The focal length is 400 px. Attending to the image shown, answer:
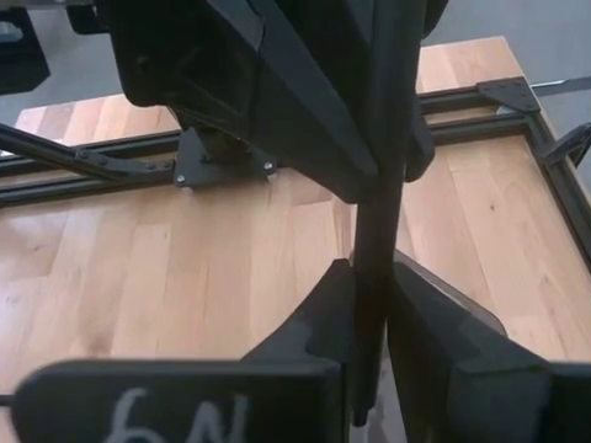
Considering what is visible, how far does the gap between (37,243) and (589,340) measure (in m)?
0.609

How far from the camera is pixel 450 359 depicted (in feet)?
0.193

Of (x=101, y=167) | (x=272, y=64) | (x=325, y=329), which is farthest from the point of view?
(x=101, y=167)

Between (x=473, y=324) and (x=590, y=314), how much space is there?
36.2 centimetres

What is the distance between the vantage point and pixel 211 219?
0.480 m

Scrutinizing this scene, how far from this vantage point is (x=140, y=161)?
0.520 meters

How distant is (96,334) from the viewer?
432 mm

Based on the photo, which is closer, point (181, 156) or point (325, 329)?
point (325, 329)

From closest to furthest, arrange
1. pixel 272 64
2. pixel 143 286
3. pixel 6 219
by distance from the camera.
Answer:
pixel 272 64 → pixel 143 286 → pixel 6 219

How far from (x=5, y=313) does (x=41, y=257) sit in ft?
0.227

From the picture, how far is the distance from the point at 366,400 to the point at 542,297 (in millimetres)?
328

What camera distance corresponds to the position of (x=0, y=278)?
0.499m

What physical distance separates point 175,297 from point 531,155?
1.400 feet

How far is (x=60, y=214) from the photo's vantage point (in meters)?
0.535

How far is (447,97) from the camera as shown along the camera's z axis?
0.485 metres

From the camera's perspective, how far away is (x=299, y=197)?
0.471 m

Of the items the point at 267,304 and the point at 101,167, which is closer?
the point at 267,304

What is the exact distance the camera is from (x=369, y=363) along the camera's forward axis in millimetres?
100

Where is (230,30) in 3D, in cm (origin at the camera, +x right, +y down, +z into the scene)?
(-1.5, -4.6, 9.7)

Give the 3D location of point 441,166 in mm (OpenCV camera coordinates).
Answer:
(171, -64, 452)

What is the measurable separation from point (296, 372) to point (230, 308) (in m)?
0.393

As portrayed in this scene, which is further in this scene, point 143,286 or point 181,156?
point 181,156

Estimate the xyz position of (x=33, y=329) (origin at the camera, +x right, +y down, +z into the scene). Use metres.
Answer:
(-0.279, 0.116, 0.452)
